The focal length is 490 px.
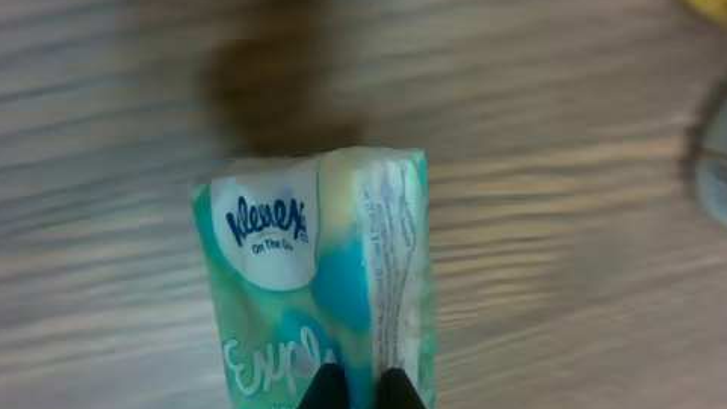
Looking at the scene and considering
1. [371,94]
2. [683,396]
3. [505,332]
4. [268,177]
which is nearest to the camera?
[268,177]

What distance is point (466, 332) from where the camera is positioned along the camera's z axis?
191 millimetres

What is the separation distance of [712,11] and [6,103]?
0.609 ft

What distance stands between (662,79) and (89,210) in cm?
17.7

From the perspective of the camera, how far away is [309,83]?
0.433ft

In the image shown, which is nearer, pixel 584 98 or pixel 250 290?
pixel 250 290

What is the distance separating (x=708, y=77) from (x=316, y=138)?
13.0 cm

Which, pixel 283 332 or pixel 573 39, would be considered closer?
pixel 283 332

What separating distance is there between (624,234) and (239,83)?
14.9 centimetres

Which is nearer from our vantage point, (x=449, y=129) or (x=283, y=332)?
(x=283, y=332)

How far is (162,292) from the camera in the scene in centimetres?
15.4

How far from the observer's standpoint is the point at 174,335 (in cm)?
16.3

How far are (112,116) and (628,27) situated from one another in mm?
146

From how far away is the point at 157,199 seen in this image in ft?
0.456

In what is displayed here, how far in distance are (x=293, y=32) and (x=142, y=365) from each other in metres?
0.121

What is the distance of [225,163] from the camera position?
13.8cm

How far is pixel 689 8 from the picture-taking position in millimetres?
144

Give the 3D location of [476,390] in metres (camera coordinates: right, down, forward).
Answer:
(0.049, 0.081, 0.210)

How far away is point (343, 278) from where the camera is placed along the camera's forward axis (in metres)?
0.092

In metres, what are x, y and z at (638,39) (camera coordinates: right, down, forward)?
(0.083, -0.050, 0.145)

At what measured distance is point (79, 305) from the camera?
0.492 feet

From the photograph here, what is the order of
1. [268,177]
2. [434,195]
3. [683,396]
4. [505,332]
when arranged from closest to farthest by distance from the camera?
[268,177] → [434,195] → [505,332] → [683,396]

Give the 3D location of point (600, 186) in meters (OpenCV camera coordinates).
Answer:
(0.084, -0.006, 0.170)
